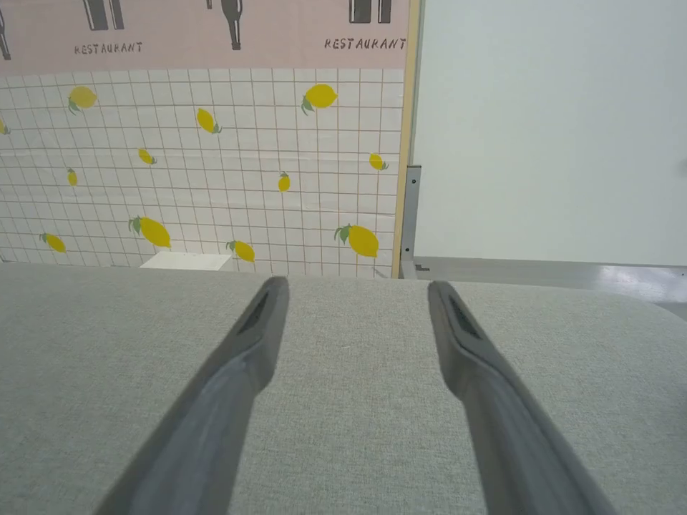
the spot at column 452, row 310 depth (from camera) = 0.095 m
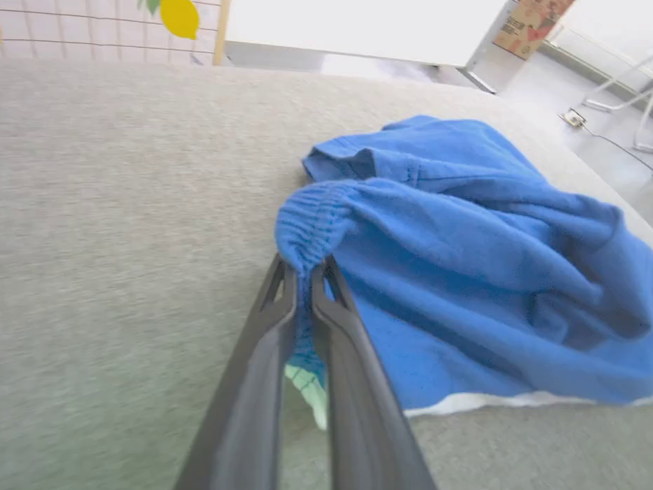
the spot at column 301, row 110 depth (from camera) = 0.260 m
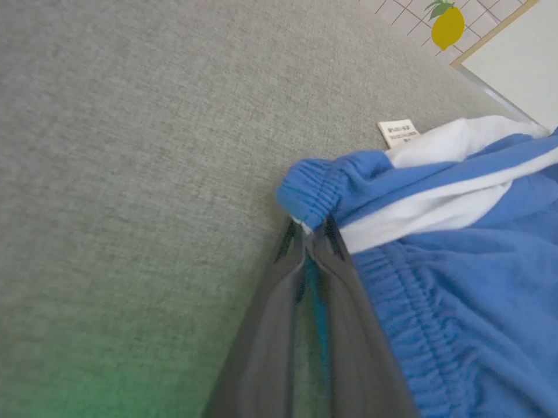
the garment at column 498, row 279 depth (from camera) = 0.122 m
